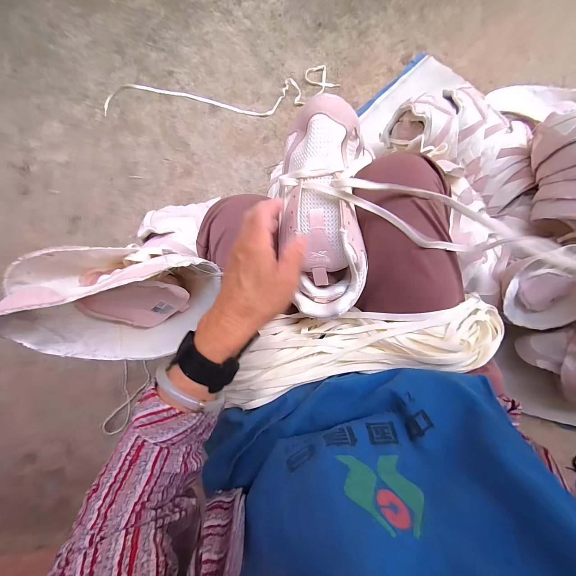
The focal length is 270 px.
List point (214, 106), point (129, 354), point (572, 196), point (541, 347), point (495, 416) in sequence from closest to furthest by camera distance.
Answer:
point (495, 416), point (129, 354), point (572, 196), point (541, 347), point (214, 106)

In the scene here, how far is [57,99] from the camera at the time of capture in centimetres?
82.2

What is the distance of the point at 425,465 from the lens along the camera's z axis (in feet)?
0.767

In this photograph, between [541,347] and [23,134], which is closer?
[541,347]

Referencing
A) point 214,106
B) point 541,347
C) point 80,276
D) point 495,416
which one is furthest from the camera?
point 214,106

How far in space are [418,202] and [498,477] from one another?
25.3 cm

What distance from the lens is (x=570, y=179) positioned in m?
0.496

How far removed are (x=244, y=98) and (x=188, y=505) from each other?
0.930 meters

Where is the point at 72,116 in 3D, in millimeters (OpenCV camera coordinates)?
(-655, -522, 829)

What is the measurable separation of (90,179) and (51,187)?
0.480ft

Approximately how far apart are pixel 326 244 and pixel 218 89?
773 millimetres

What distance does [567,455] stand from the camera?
0.714 m

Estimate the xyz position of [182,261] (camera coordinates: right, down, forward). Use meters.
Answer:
(-0.119, -0.030, 0.309)

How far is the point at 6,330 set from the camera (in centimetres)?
25.3

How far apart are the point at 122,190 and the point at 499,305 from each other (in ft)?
3.301

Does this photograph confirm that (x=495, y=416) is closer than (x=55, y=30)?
Yes

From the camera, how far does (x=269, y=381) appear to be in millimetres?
337

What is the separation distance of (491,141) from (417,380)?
0.614m

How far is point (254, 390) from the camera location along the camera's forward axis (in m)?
0.335

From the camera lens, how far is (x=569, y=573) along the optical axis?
15.4 cm

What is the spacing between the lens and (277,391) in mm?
335

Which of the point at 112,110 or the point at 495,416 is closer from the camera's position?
the point at 495,416

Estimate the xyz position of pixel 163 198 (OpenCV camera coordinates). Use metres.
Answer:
(-0.353, -0.253, 0.773)
